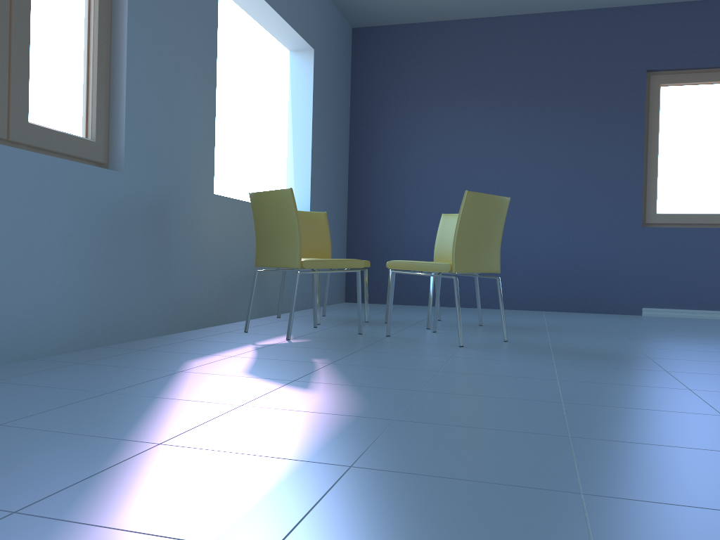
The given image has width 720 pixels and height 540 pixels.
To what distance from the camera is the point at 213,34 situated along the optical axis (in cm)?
328

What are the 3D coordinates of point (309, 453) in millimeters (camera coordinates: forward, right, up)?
(1177, -96, -347)

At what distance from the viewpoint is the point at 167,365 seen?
2.10 metres

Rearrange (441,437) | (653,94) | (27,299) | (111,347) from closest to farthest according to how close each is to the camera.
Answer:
1. (441,437)
2. (27,299)
3. (111,347)
4. (653,94)

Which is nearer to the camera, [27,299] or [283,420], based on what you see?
[283,420]

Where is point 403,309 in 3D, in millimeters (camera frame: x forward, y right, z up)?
(5072, 357, -317)

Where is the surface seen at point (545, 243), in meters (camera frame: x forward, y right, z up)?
(5.22, 1.56, 0.22)

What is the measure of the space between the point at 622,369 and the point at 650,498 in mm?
1377

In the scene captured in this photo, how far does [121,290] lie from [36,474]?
1.67 metres

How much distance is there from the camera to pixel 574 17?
5156 mm

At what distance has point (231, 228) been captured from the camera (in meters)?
3.53

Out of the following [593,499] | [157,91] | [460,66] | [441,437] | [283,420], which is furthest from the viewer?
[460,66]

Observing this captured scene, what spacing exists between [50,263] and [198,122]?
1.22m

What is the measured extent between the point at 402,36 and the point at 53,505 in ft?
17.4

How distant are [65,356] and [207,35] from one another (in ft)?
5.99

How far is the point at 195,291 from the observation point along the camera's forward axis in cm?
318

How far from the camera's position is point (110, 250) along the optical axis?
253 cm

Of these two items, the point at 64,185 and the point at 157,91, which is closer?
the point at 64,185

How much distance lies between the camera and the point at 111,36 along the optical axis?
2.61m

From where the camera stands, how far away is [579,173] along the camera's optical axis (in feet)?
16.9

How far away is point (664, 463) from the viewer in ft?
3.85

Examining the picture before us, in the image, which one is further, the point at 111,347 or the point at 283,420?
the point at 111,347

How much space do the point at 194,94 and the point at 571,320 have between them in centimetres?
288
